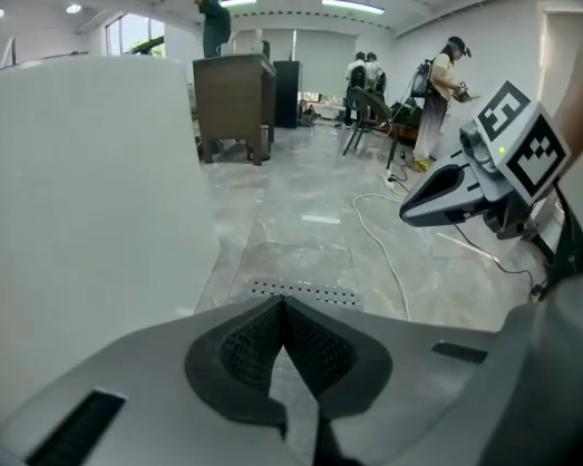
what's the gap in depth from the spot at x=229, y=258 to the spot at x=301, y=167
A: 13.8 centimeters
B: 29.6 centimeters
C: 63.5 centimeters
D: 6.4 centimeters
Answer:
C
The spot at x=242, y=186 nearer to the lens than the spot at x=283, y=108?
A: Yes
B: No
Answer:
A
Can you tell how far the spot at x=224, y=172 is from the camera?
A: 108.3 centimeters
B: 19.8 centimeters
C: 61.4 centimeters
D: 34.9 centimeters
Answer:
A
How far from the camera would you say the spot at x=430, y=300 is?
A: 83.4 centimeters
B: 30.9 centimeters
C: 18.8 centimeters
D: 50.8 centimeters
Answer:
D
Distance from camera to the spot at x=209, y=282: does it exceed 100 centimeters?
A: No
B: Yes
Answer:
A
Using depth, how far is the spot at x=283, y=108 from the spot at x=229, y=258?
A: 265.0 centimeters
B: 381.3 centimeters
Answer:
A
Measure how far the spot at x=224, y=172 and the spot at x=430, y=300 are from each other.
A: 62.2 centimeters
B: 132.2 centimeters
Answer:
B
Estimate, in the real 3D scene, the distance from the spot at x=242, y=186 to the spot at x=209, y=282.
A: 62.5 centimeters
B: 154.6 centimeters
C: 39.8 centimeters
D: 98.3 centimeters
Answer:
A
